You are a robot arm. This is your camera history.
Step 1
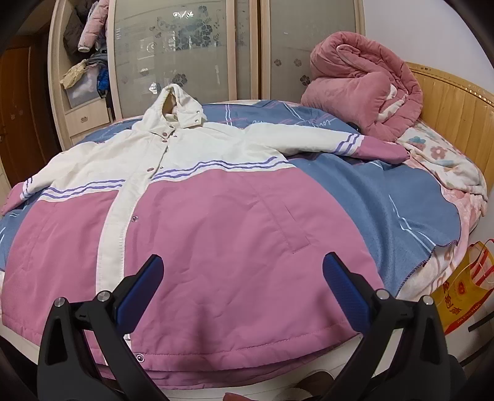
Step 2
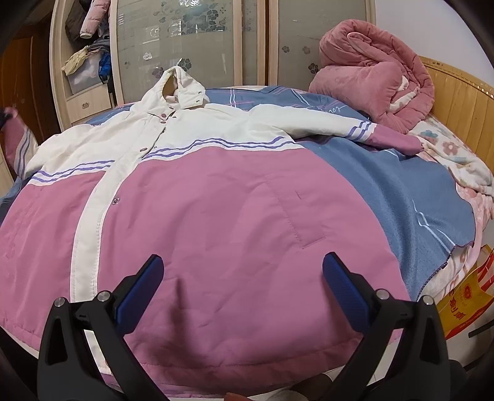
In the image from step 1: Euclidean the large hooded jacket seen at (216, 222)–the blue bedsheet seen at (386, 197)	25 centimetres.
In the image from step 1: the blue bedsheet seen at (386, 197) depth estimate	23 centimetres.
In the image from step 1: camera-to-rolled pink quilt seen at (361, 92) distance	57 centimetres.
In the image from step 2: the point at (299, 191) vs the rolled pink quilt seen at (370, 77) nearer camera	The point at (299, 191).
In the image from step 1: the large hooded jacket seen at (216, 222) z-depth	20 centimetres.
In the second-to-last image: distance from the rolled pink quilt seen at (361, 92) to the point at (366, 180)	57 centimetres.
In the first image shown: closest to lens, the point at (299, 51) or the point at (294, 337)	The point at (294, 337).
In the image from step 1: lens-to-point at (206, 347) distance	13 centimetres.
